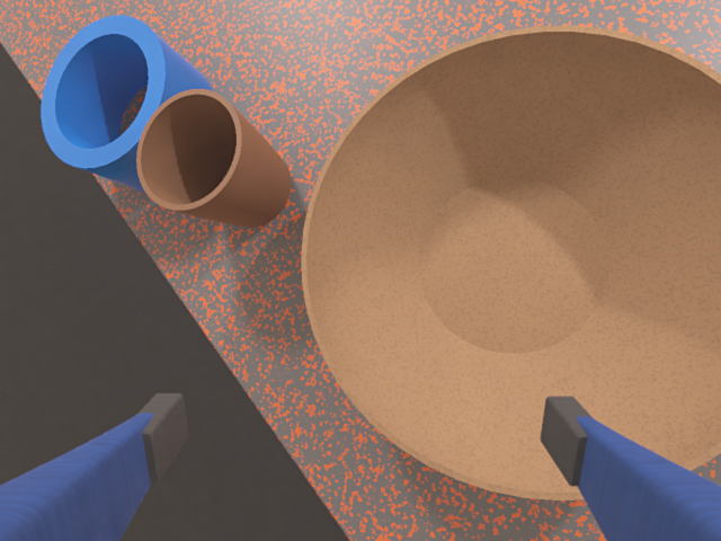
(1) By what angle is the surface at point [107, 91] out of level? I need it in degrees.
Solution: Approximately 90°
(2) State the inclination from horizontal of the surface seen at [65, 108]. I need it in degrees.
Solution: Approximately 90°
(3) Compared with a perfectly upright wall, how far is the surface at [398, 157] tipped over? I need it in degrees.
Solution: Approximately 45°
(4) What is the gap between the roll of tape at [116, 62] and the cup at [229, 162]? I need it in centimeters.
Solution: Approximately 1.8 cm
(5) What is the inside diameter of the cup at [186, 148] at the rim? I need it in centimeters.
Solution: Approximately 5.9 cm
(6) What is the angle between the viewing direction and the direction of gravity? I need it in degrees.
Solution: Approximately 17°
